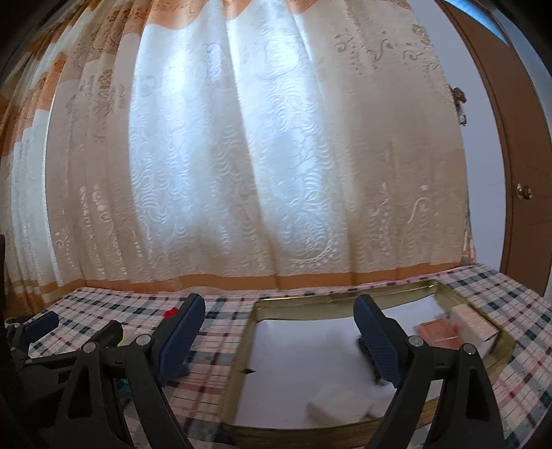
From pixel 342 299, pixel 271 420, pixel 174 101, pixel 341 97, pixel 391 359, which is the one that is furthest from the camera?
pixel 174 101

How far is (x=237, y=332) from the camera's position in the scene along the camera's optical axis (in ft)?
0.948

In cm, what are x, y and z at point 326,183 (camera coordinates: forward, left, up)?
(34.6, -8.1, 9.3)

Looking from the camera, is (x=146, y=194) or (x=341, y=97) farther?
(x=146, y=194)

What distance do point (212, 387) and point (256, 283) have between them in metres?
0.243

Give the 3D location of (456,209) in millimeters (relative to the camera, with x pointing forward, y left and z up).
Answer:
(343, -395, 63)

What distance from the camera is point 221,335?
0.283 meters

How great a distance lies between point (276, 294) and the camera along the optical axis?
39.7 cm

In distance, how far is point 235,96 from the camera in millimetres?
319

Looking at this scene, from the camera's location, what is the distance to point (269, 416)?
14.0 cm

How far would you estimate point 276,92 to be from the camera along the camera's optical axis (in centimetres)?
31.2

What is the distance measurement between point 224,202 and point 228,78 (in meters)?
0.243

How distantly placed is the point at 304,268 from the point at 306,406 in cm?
27.3

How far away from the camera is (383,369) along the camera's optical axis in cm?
6.6

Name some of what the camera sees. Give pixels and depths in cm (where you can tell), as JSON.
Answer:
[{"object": "gold tray", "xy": [342, 299], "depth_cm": 28.5}, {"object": "wooden door", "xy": [518, 155]}, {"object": "cream box", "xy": [478, 326]}, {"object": "white block", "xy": [340, 407], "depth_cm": 12.6}, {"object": "pink box", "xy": [440, 334], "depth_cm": 18.0}]

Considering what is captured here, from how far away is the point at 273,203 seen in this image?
14.77 inches

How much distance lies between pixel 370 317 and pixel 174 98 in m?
0.518

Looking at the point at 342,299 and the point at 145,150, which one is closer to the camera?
the point at 342,299
